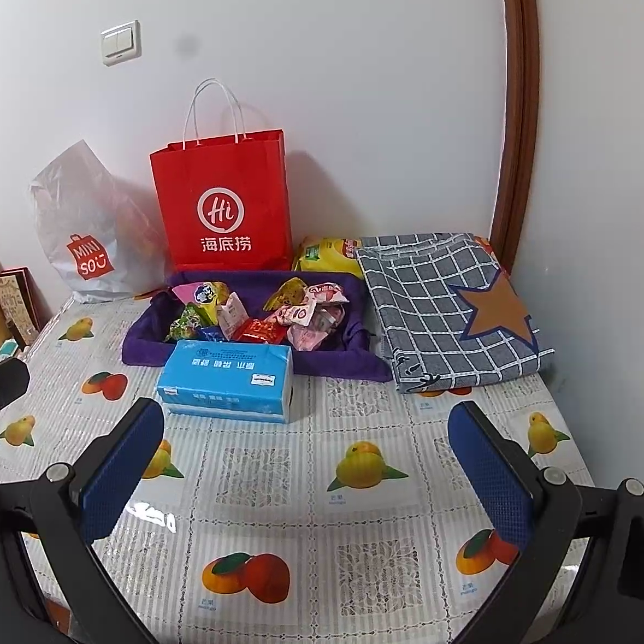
[request] Measuring sideways from the star, which edge of the frame, right or left, could a ruler reach in the shortest distance?
[reply] right
[request] If a crop mistakenly cut the star out of the photo, which half was kept, left or right?
[reply] left
